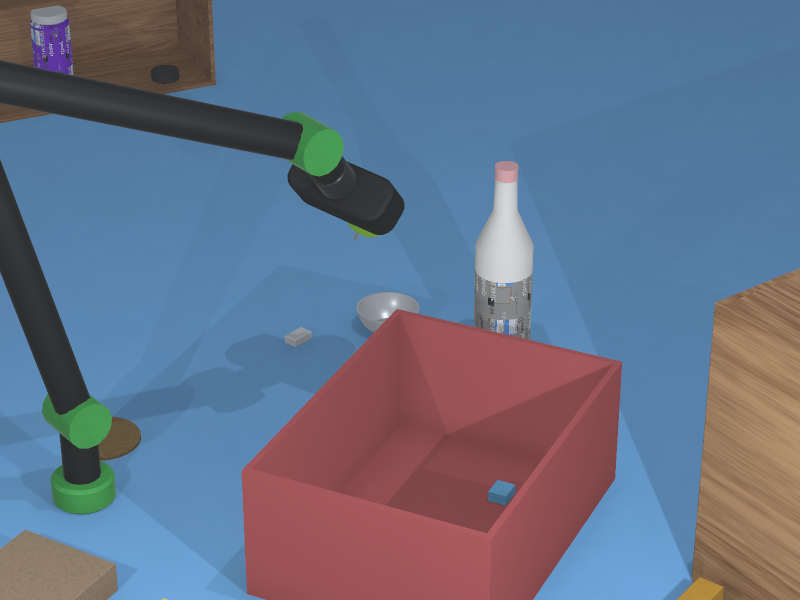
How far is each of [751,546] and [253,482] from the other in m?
0.554

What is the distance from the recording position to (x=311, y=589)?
7.646 ft

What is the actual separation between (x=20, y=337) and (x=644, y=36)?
147.1 cm

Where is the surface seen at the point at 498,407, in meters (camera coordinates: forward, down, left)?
(2.600, 0.135, -0.123)

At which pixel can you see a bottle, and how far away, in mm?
(504, 262), 2694 mm

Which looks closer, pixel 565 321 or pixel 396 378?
pixel 396 378

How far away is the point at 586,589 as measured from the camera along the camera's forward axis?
7.828ft

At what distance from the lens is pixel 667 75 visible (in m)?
3.682

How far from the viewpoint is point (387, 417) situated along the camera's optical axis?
103.81 inches

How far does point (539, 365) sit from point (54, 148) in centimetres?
119.2

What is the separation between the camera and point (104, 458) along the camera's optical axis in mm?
2616

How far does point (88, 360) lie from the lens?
2830mm

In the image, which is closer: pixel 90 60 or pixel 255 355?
pixel 255 355

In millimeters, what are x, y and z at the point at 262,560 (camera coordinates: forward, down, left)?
(2343, 294, 155)

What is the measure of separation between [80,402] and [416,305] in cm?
60.7

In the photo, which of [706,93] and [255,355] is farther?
[706,93]

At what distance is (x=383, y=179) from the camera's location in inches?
100.17

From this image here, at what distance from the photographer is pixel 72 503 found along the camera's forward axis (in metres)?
2.504
